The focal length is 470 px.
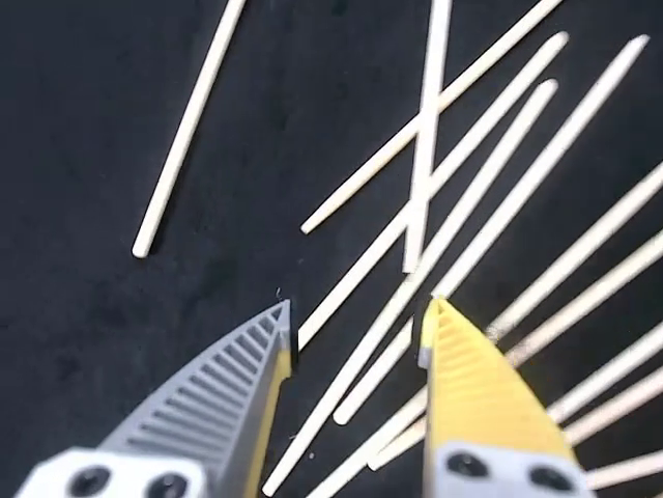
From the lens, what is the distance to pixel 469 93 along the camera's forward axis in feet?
0.618

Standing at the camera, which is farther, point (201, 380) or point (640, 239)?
point (640, 239)

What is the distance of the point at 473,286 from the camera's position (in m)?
0.183

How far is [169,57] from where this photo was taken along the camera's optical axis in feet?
0.637

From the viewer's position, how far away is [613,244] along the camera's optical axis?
7.15 inches

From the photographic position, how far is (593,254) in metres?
0.181

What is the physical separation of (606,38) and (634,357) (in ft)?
0.413

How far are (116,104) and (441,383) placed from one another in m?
0.168

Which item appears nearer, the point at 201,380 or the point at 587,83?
the point at 201,380

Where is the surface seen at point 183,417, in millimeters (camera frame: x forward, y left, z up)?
(89, 25, -33)

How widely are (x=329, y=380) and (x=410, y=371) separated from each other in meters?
0.031

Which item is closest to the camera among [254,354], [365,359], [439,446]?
[439,446]

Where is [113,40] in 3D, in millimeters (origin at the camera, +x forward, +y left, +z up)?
(196, 85, 84)

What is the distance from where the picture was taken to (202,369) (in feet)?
0.339

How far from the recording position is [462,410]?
0.299 feet

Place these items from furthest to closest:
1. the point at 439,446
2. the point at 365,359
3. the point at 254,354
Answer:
the point at 365,359 > the point at 254,354 > the point at 439,446

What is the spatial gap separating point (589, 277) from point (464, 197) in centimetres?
5.7

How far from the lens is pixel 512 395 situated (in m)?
0.096

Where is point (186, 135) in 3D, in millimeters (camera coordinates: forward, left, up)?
(191, 54, 44)

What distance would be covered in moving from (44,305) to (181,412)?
0.130m

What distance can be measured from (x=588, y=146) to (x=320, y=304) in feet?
0.401

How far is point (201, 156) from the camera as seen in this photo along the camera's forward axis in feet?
0.624
